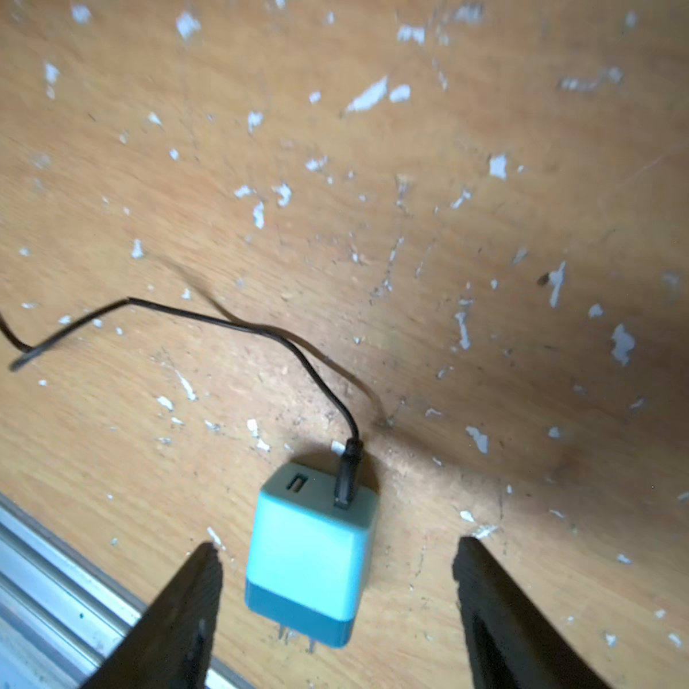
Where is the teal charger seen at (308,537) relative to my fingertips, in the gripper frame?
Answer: 0.7cm to the left / 2.0cm down / 2.2cm forward
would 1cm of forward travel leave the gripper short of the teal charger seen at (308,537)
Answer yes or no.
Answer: yes
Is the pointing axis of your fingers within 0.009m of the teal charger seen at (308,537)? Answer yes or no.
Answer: no
